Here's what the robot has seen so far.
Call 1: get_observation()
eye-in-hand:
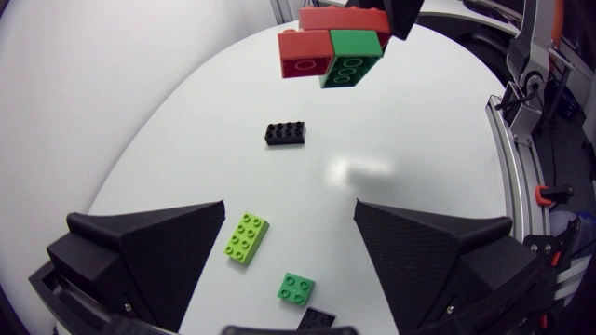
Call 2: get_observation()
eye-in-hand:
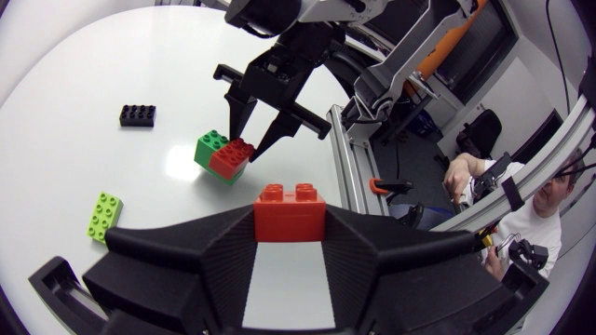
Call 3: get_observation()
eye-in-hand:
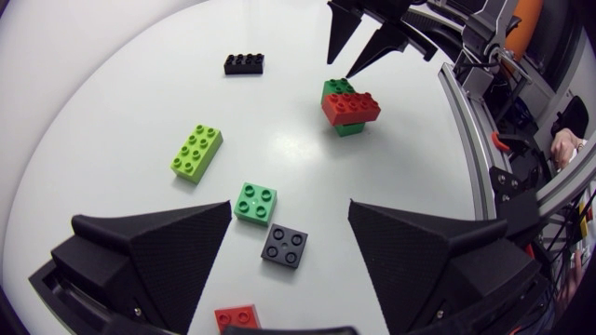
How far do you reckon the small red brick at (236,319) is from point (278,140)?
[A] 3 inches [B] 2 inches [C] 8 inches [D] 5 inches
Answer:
C
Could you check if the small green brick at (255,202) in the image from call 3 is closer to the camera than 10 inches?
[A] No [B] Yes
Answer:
B
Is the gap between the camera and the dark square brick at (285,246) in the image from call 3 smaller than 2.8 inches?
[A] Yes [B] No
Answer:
B
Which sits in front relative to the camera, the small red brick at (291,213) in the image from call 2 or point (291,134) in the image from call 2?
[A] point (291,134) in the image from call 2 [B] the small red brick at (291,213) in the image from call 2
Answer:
B
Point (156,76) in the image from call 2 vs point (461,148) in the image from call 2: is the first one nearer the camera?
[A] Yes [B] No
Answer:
A
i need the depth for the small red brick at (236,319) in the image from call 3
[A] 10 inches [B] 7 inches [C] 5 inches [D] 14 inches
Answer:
C
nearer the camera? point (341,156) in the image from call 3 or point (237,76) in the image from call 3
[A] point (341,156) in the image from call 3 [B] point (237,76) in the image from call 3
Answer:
A
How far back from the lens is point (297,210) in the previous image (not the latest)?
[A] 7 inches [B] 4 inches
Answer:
B
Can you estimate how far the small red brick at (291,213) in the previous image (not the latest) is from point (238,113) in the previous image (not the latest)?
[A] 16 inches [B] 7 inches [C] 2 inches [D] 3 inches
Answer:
B
